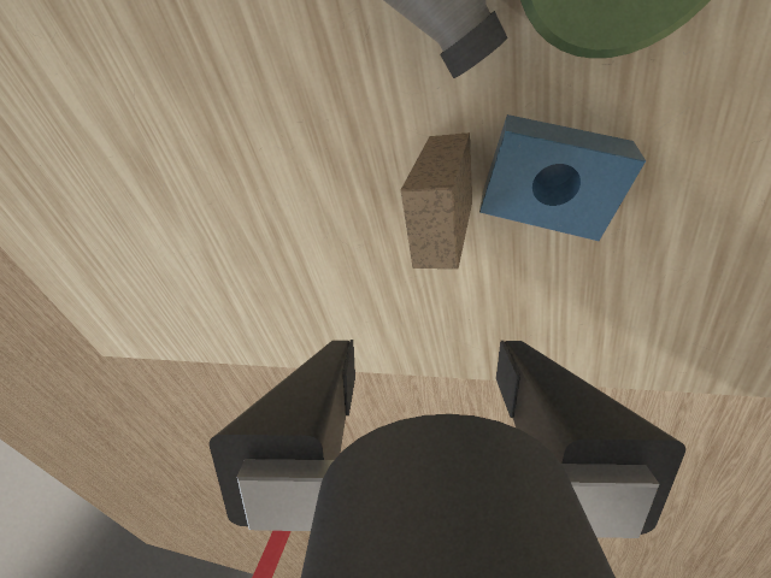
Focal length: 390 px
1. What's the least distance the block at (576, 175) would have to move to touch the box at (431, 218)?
0.7 cm.
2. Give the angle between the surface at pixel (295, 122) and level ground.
0 deg.
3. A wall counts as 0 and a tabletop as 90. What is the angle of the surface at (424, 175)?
0 deg.
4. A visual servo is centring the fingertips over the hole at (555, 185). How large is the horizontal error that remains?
5.2 cm.
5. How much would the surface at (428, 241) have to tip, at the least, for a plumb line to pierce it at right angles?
0 deg.
